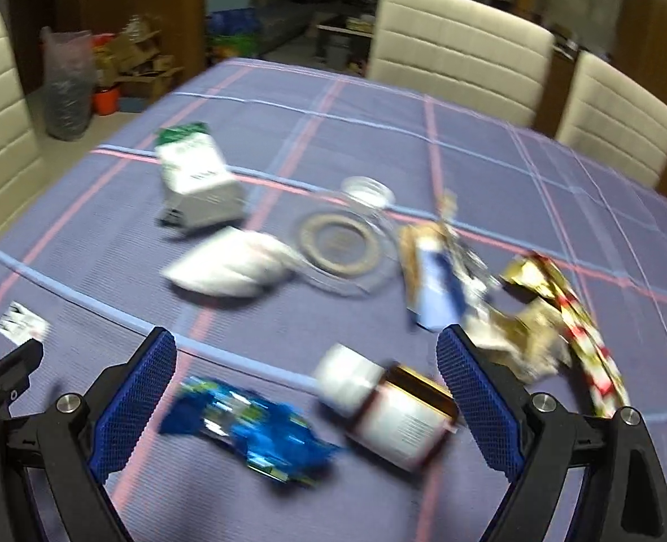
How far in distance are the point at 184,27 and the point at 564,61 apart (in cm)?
232.3

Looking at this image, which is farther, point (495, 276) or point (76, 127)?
point (76, 127)

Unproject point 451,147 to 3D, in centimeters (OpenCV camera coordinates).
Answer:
(15.4, -15.5, 41.0)

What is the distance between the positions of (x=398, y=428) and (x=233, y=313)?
0.397 feet

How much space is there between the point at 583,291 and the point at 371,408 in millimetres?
262

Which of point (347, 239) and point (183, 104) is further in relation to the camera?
point (183, 104)

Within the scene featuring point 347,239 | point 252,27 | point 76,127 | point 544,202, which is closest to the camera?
point 347,239

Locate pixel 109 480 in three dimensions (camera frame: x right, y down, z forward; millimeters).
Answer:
(-109, 110, 125)

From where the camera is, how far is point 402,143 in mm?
390

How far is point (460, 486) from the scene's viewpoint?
15.6 centimetres

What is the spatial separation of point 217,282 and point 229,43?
2.619 metres

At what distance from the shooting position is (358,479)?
15.5 cm

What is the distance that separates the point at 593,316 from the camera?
0.254 meters

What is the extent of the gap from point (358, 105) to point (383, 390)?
16.37 inches

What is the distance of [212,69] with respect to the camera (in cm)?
49.5

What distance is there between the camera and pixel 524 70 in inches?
23.18

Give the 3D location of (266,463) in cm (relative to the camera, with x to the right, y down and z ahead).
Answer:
(-2.6, 8.0, 12.6)

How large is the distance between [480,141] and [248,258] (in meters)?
0.397

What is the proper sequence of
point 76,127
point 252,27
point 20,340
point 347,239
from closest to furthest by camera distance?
point 20,340 → point 347,239 → point 76,127 → point 252,27

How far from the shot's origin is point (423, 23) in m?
0.571

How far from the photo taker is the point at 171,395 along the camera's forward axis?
16.5 cm

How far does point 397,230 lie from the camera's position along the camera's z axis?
282mm

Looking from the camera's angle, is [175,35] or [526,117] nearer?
[526,117]
